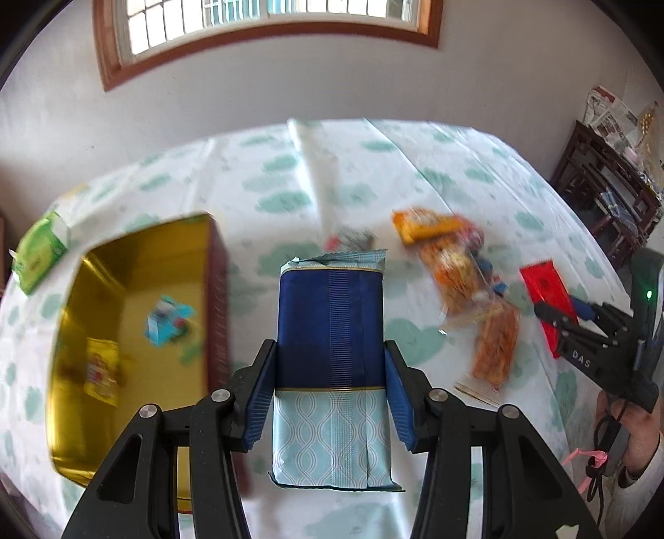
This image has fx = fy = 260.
Looking at point (223, 103) and point (375, 394), the camera sits closer to point (375, 394).
From the viewpoint of this photo, point (393, 278) is 23.2 centimeters away.
The camera sees point (529, 277) at a depth of 21.8 centimeters.
Relative to the camera, point (161, 210) sits at a depth of 29.3 centimeters.
Relative to the camera, point (445, 362) sits at a depth of 18.5 centimeters.
The camera sees point (218, 400) at a depth of 7.0 centimeters.
